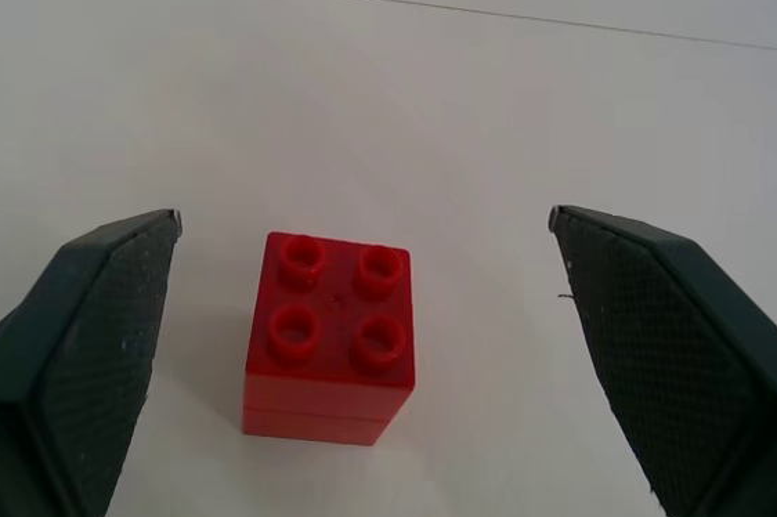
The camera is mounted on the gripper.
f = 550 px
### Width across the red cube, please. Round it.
3 cm.

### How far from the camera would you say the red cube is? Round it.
11 cm.

